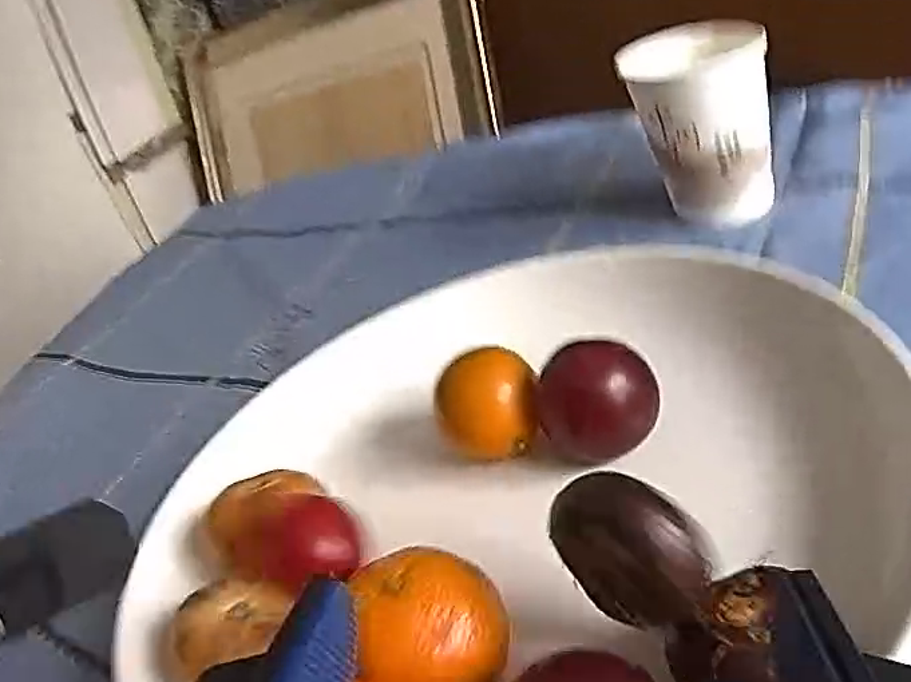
With 12 o'clock as straight ahead, which is closer to the direction of the white bowl at column 803, row 435 for a viewer in front of the camera looking back at it: 3 o'clock or 9 o'clock? Answer: 9 o'clock
Suppose the dark wrinkled fruit at column 632, row 550 and the paper cup were aligned directly in front of the lens, one behind the other. Which would hide the other, the paper cup or the dark wrinkled fruit at column 632, row 550? Answer: the dark wrinkled fruit
Would the paper cup need a longer hook than the dark wrinkled fruit at column 632, row 550 to pull it in to the camera? Answer: yes
Scanned at equal distance, which of the dark wrinkled fruit at column 632, row 550 or the paper cup would fill fewer pixels of a time-of-flight sensor's image? Answer: the dark wrinkled fruit
If this photo were flipped left to right, which half would the paper cup appear in, right or left? Answer: left
If the left arm grips the dark wrinkled fruit at column 632, row 550 across its width and the right arm grips the paper cup the same way, which arm's gripper is open narrower, right arm or left arm? Answer: left arm
